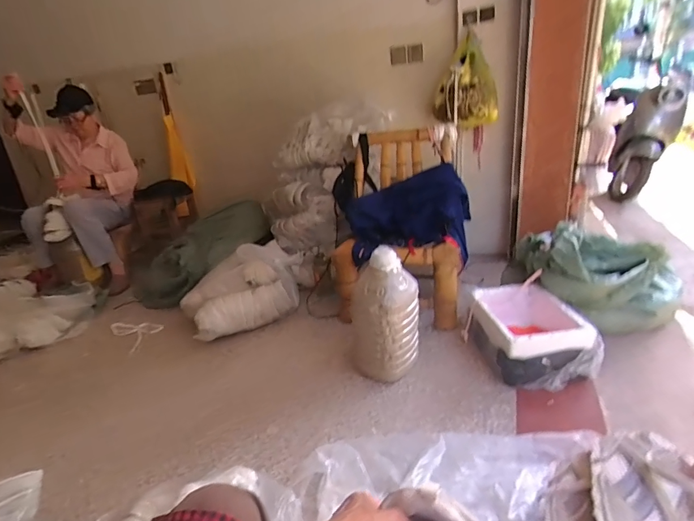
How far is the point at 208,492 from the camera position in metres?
0.423

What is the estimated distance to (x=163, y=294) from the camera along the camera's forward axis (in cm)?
180.5

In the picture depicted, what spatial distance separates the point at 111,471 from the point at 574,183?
6.581 feet

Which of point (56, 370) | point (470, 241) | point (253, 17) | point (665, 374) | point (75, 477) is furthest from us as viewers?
point (253, 17)

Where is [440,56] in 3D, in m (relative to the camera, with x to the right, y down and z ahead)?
(0.420, -0.915, 1.803)

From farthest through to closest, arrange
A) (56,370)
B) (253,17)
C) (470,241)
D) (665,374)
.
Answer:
1. (253,17)
2. (470,241)
3. (56,370)
4. (665,374)

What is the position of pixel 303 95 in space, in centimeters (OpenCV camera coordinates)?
(-25.8, -98.4, 239.9)

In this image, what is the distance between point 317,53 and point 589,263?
175.2 centimetres

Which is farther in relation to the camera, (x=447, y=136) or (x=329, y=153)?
(x=329, y=153)

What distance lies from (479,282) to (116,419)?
1464 mm

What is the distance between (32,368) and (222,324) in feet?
2.334

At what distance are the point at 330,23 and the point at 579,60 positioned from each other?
122.4 centimetres

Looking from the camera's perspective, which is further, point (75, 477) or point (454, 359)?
point (454, 359)

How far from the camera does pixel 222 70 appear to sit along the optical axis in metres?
2.532

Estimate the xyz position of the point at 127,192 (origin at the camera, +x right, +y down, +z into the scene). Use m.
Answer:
(-1.173, -0.364, 2.146)

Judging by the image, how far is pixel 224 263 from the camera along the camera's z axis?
1729 mm

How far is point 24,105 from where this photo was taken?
1.934 m

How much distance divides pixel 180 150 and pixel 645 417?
253.5cm

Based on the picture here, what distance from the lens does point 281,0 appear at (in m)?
2.186

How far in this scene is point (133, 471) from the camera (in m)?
1.015

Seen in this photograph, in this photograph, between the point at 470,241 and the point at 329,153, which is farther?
the point at 470,241

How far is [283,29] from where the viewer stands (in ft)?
7.543

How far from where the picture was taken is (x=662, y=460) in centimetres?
35.4
